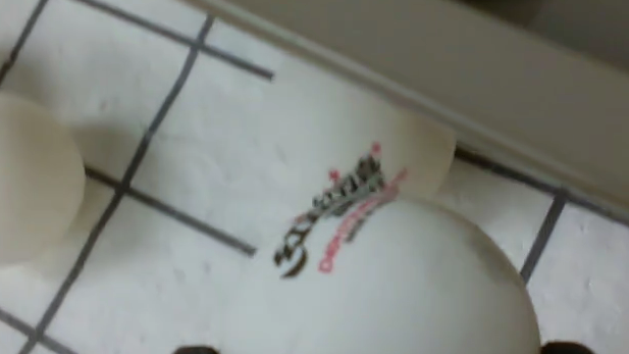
**Question:** how far is the point at (373, 345) from the point at (118, 180) in real life
[A] 120 centimeters
[B] 60 centimeters
[C] 30 centimeters
[D] 15 centimeters
**Answer:** D

**Question:** I'm trying to figure out if the point at (540, 96) or the point at (359, 149) is closer to the camera. Which?
[A] the point at (540, 96)
[B] the point at (359, 149)
**Answer:** A

**Question:** Depth ordering question: the point at (373, 345) in front of the point at (118, 180) relative to the camera?
[A] No
[B] Yes
**Answer:** B

**Question:** Give me the range from the camera to the point at (576, 331).
[A] 41 centimeters
[B] 19 centimeters
[C] 88 centimeters
[D] 9 centimeters
**Answer:** B

**Question:** How far away from the viewer does the point at (348, 6) sit?
[A] 7 centimeters
[B] 12 centimeters
[C] 5 centimeters
**Answer:** B

**Question:** From the camera, how far is the point at (613, 91)?
[A] 15 centimeters
[B] 21 centimeters
[C] 11 centimeters
[D] 8 centimeters
**Answer:** C

**Question:** Find the real distance, not the image one, between the point at (613, 91) and the point at (359, 149).
[A] 5 centimeters
[B] 8 centimeters
**Answer:** B

